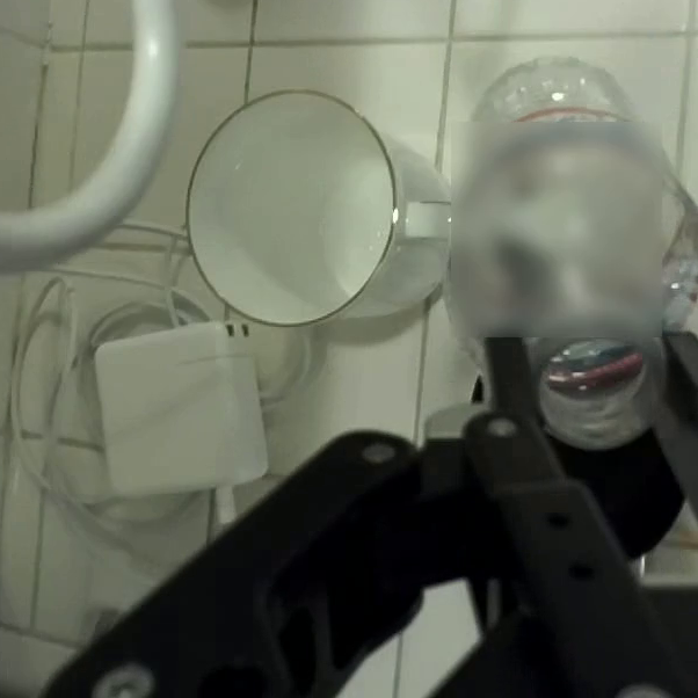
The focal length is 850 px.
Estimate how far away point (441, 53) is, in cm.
40.4
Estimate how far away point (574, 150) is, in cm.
17.7
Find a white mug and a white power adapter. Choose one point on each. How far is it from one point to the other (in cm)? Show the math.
White mug: pixel (317, 203), depth ≈ 38.4 cm
White power adapter: pixel (177, 377), depth ≈ 39.7 cm
Gap in the image plane ≈ 10.4 cm
Depth gap = 39.7 - 38.4 = 1.3 cm
Straight-line distance = sqrt(gap in the image plane^2 + depth gap^2) = sqrt(10.4^2 + 1.3^2) = 10.5 cm
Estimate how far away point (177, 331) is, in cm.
39.8
